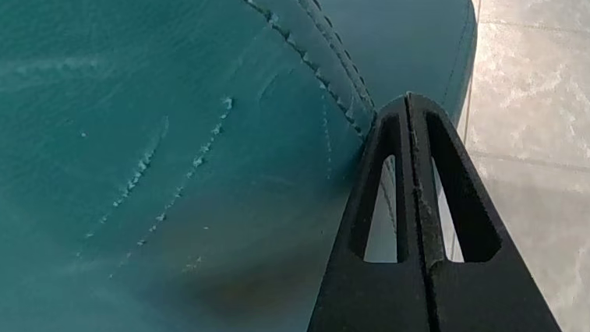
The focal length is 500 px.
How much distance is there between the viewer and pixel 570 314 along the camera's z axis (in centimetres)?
80.2

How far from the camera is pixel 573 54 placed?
51.30 inches

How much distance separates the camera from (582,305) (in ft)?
2.66

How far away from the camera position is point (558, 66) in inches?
49.99

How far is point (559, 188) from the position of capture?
3.236 feet

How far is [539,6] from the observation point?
149.8 centimetres

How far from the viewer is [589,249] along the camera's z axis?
34.64 inches

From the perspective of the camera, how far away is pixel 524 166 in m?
1.04
